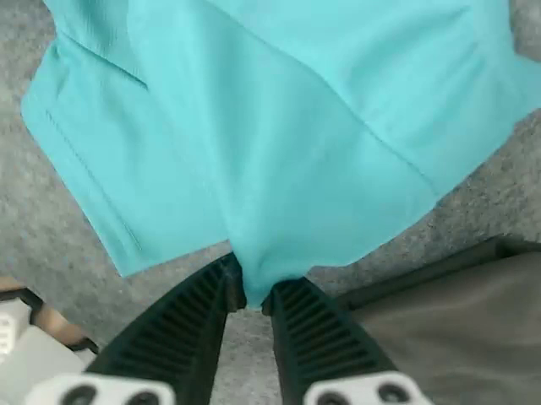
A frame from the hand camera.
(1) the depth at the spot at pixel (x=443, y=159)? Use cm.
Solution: 19.2 centimetres.
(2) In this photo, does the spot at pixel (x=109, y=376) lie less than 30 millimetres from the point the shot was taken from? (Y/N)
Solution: N.
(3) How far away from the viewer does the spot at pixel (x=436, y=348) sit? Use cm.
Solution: 25.4 centimetres.
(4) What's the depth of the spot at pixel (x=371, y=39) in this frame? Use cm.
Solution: 17.1 centimetres.
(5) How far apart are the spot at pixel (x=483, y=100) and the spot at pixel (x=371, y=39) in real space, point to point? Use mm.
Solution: 64 millimetres.
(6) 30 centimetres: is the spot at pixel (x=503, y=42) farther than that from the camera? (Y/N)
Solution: N.
